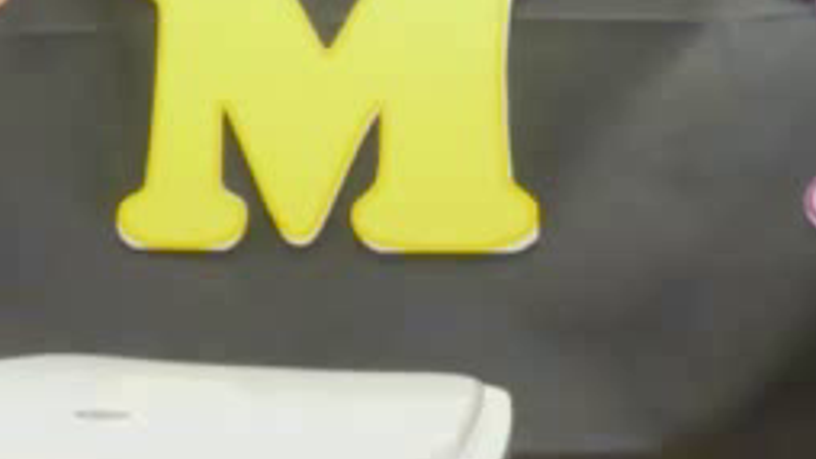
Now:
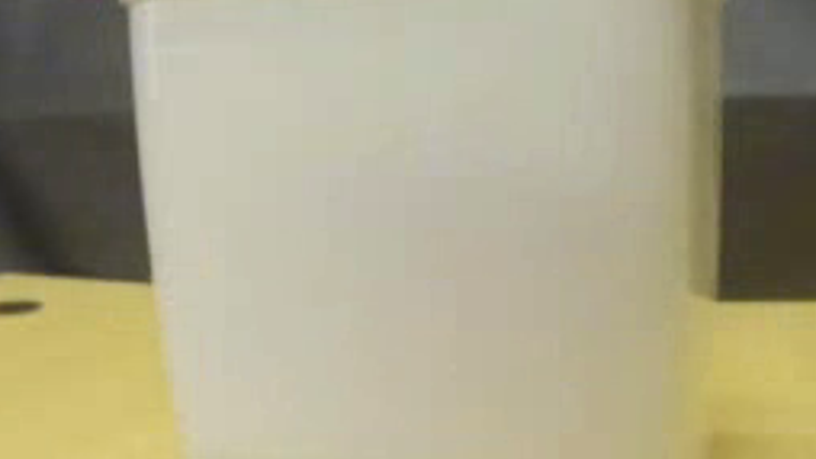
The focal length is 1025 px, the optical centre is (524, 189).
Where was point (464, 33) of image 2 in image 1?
out of view
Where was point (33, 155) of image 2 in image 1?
out of view
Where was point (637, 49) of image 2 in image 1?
out of view
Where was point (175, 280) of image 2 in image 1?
out of view
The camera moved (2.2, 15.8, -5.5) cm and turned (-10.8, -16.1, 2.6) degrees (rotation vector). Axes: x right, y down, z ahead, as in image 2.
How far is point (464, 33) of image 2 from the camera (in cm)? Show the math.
Same point in image 1: out of view, so can't triangulate
Depth ~ 31.0 cm
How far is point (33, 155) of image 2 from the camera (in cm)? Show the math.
Same point in image 1: out of view, so can't triangulate
Depth ~ 105.8 cm
